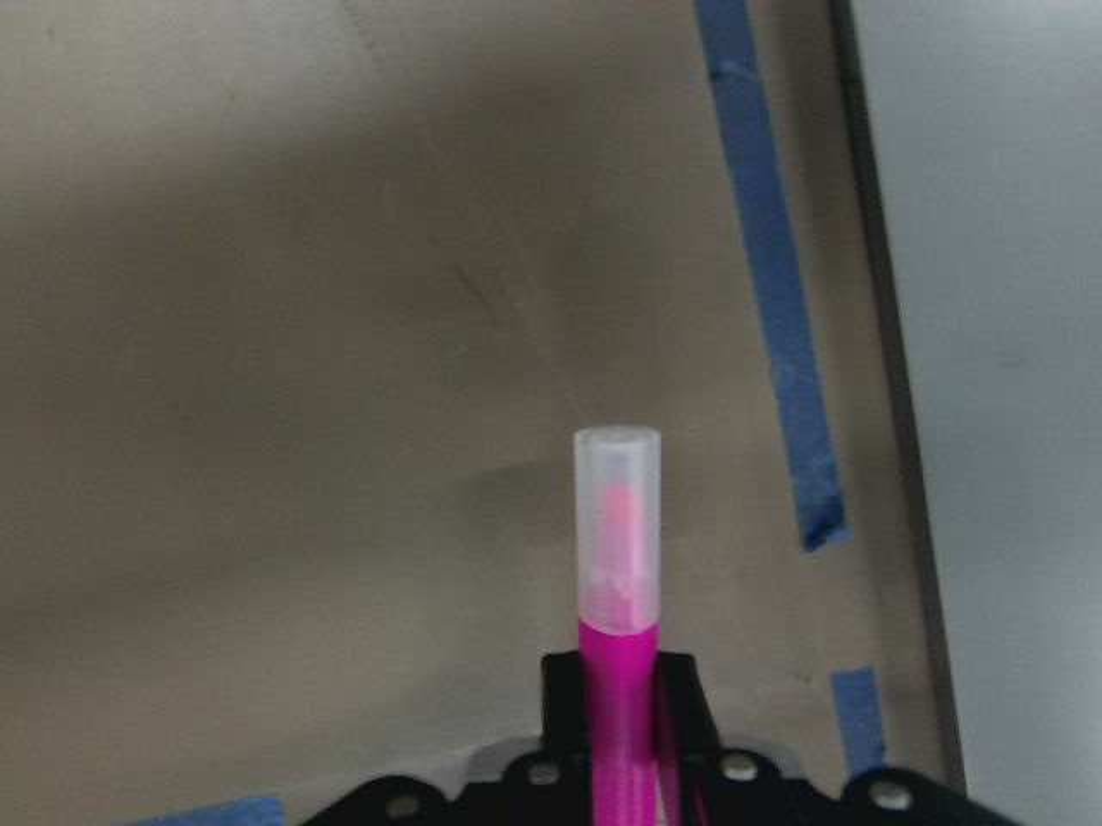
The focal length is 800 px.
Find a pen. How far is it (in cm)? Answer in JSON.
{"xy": [617, 472], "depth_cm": 14.1}
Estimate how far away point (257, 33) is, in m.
0.154
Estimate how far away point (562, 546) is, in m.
0.175
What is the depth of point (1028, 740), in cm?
17.9
